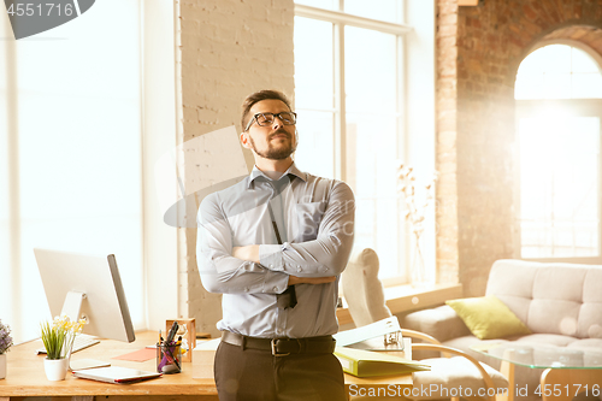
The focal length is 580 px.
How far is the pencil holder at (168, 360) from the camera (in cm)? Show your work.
Edges: (170, 344), (170, 373)
Physical span ≈ 11.1 cm
Span in the image = 373 − 344 = 29 px
Distance from the camera = focal length × physical span ÷ span in the image = 580 × 11.1 ÷ 29 = 222.0 cm
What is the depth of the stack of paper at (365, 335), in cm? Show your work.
Edges: (336, 346), (400, 327)
Physical span ≈ 26.2 cm
Span in the image = √((400 − 336)² + (346 − 327)²) = 67 px
Distance from the camera = focal length × physical span ÷ span in the image = 580 × 26.2 ÷ 67 = 226.8 cm
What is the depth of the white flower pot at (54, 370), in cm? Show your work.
Edges: (43, 364), (69, 364)
Physical span ≈ 9.0 cm
Span in the image = 69 − 43 = 26 px
Distance from the camera = focal length × physical span ÷ span in the image = 580 × 9.0 ÷ 26 = 200.8 cm
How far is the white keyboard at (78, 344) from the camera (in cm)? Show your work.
Edges: (40, 354), (93, 335)
Physical span ≈ 25.0 cm
Span in the image = √((93 − 40)² + (354 − 335)²) = 56 px
Distance from the camera = focal length × physical span ÷ span in the image = 580 × 25.0 ÷ 56 = 258.9 cm
